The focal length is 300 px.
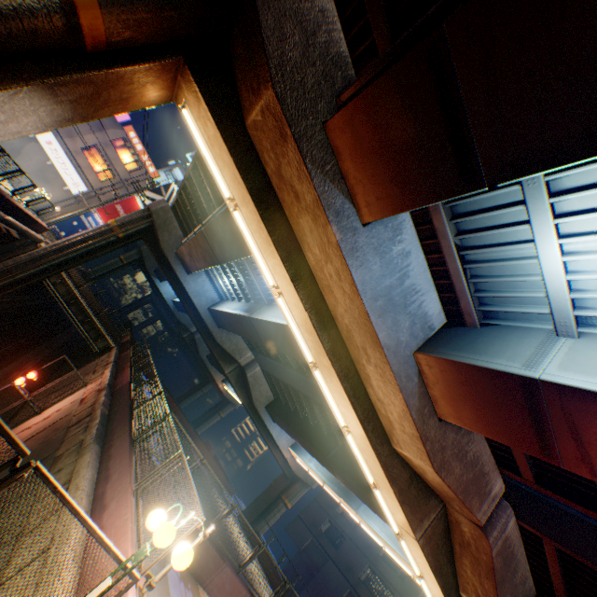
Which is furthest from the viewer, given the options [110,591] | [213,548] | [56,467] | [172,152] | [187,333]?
[172,152]

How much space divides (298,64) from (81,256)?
23967 mm

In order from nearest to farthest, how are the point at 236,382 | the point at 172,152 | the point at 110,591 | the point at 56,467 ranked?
1. the point at 110,591
2. the point at 56,467
3. the point at 236,382
4. the point at 172,152

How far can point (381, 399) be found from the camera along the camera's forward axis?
7965 mm

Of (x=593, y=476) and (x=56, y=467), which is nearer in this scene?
(x=593, y=476)

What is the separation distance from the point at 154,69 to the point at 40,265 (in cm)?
2176

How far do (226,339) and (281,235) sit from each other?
858 inches

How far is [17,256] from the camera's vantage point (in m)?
22.7

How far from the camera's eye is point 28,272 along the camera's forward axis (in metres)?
20.9

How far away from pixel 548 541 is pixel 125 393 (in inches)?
641

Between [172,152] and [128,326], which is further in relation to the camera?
[172,152]

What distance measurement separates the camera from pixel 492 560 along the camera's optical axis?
9148 millimetres

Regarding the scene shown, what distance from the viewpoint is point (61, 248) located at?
70.7 ft

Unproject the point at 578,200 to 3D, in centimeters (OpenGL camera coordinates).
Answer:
(445, 156, -473)

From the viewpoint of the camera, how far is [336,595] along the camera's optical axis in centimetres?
3100

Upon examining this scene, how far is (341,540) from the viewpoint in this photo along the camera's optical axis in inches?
1431

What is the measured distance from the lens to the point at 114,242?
942 inches

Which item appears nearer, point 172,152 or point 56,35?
point 56,35

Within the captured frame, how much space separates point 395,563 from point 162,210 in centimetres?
4220

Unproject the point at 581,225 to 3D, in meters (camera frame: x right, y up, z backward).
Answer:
(4.61, 1.19, -4.86)

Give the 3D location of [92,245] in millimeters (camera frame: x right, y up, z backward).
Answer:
(-15644, 4009, -22703)

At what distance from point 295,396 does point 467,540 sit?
635 inches

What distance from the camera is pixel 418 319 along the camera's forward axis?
23.9ft
